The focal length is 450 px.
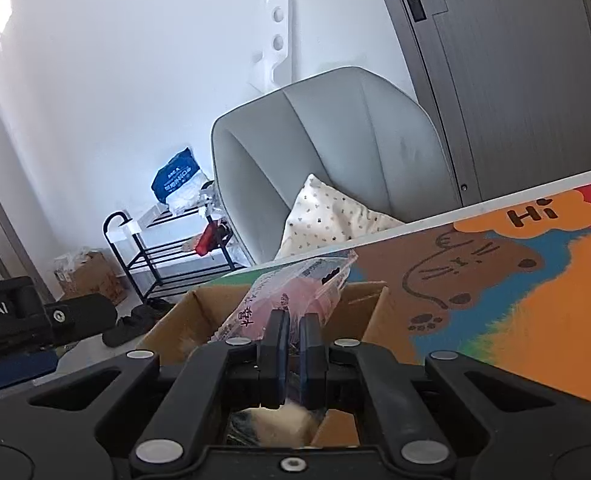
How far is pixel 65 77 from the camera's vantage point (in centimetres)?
191.0

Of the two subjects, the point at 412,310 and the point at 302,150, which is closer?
the point at 412,310

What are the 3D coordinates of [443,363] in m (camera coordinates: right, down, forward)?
(0.030, 0.025, 0.087)

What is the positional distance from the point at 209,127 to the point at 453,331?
1738mm

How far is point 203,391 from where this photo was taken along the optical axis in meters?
0.077

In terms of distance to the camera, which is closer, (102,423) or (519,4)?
(102,423)

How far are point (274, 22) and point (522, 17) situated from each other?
95.9 cm

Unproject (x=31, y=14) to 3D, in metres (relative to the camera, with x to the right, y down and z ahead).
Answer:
(-1.326, -1.106, 1.774)

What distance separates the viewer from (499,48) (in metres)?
1.491

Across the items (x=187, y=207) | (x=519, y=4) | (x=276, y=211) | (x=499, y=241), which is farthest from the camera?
(x=187, y=207)

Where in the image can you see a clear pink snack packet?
(280, 297)

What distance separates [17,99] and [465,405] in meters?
2.590

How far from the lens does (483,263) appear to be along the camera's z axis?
374 mm

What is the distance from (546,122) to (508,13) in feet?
1.531

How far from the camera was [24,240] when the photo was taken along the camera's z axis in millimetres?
2275

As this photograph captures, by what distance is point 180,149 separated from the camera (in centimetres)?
197.6

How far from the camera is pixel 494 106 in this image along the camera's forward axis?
1600 millimetres

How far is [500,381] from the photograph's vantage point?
0.255 ft
